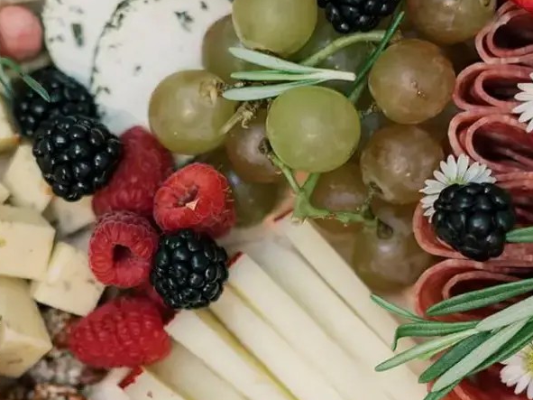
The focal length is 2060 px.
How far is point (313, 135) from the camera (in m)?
0.491
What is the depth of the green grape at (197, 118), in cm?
50.5
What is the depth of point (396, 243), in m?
0.514
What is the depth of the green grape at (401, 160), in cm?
49.8
